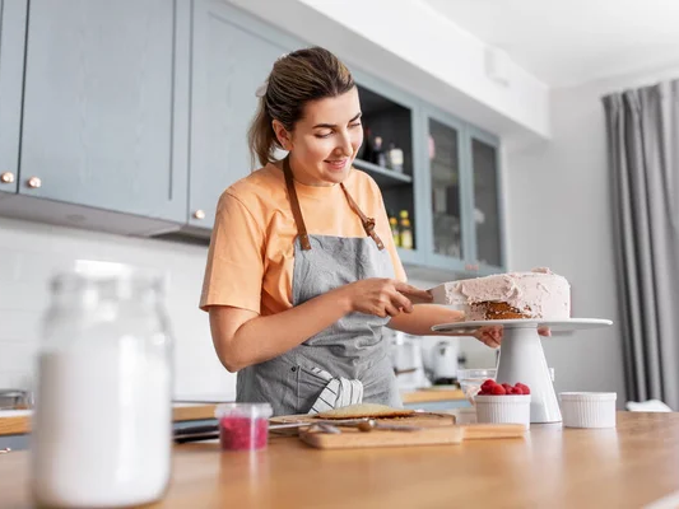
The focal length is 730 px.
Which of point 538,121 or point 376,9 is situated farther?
point 538,121

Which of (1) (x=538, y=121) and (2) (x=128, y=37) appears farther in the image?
(1) (x=538, y=121)

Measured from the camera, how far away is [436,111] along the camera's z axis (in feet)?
12.5

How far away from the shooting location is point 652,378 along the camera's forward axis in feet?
12.0

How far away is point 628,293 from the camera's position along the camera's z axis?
151 inches

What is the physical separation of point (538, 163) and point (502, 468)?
394 centimetres

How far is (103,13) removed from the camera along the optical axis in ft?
7.53

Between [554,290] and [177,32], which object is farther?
[177,32]

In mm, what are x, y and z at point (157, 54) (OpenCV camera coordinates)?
(-606, -667, 2442)

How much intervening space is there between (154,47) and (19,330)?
102cm

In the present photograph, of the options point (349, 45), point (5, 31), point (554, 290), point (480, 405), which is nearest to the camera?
point (480, 405)

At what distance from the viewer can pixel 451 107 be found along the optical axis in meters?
3.86

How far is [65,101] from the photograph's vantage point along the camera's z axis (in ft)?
7.10

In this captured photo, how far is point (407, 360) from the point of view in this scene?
348 cm

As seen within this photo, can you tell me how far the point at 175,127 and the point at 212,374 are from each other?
1.02m

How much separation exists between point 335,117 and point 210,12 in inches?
52.1

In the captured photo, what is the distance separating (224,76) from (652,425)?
196 centimetres

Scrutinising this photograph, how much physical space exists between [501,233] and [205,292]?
3.17m

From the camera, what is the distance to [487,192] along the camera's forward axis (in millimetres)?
4274

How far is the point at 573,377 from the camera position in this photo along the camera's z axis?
415cm

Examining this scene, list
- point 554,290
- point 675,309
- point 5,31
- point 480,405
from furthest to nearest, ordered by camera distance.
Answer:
1. point 675,309
2. point 5,31
3. point 554,290
4. point 480,405

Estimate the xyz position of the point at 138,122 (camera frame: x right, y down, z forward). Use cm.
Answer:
(-64, -42, 235)

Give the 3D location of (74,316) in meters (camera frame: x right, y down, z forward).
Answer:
(-0.19, 0.04, 0.52)
